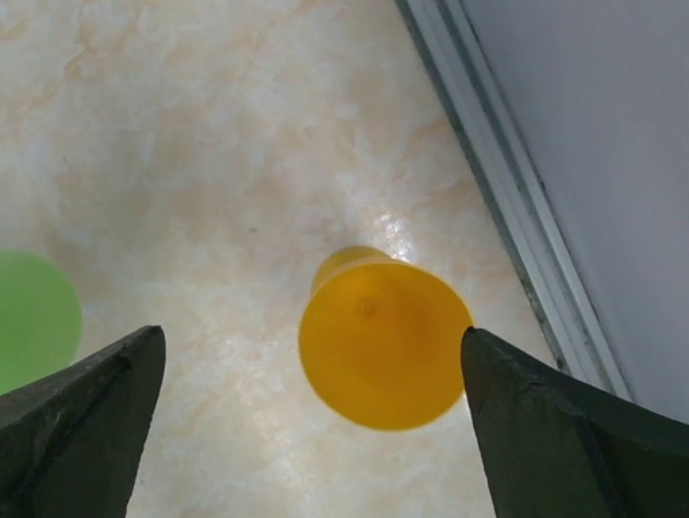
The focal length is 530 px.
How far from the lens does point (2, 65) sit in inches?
15.07

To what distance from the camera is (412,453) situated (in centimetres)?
42.5

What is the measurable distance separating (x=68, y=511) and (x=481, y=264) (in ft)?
1.195

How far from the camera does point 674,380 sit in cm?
37.4

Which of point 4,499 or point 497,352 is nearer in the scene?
point 4,499

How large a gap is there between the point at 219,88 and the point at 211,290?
0.501ft

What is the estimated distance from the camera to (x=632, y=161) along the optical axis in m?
0.312

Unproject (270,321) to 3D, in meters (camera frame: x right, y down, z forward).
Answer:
(-0.057, 0.048, 0.410)

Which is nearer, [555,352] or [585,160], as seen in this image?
[585,160]

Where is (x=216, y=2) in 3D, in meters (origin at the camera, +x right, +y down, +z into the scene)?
(-0.095, -0.192, 0.389)

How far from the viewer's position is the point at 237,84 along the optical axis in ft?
1.295

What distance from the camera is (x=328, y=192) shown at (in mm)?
405

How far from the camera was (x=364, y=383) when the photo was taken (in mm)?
260

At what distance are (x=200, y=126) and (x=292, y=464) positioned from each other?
0.273m

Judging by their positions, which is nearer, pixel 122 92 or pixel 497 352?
pixel 497 352

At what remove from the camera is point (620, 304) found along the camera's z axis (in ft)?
1.289

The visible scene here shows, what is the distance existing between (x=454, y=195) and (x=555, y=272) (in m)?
0.102

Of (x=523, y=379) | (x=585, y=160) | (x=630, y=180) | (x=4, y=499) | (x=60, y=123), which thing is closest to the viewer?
(x=4, y=499)

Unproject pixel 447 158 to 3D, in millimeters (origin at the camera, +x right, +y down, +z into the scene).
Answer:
(79, -77, 409)

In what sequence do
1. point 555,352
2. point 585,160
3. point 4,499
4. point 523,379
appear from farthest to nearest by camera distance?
1. point 555,352
2. point 585,160
3. point 523,379
4. point 4,499

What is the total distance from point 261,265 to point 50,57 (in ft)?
0.726

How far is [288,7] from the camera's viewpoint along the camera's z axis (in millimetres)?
393

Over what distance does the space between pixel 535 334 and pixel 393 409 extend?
0.690ft
